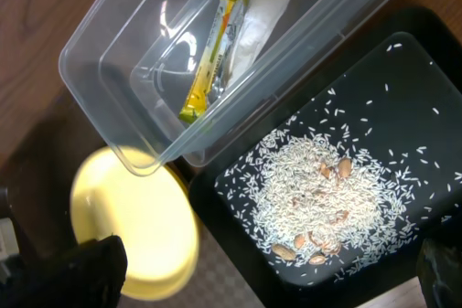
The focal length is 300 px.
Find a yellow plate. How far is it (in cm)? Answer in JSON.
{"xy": [127, 206], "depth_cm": 36.9}
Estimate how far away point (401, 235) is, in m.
0.281
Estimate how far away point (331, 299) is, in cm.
30.6
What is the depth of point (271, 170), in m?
0.311
